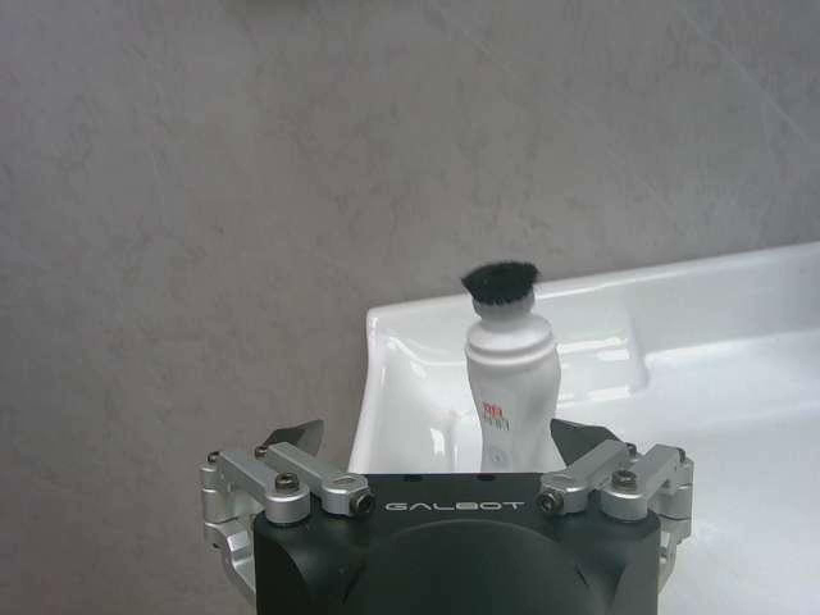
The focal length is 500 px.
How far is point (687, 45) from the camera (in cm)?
35.6
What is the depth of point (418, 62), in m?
0.362
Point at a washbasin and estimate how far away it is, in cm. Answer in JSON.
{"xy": [718, 372], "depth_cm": 37.3}
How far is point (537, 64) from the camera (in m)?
0.361
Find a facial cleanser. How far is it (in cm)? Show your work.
Location: (509, 386)
Edges: (468, 371), (558, 363)
Apparent size = sqrt((558 - 468)^2 + (371 - 363)^2) = 90 px
Real size ≈ 3.7 cm
Distance = focal length * real size / apparent size = 500 * 3.7 / 90 = 20.6 cm
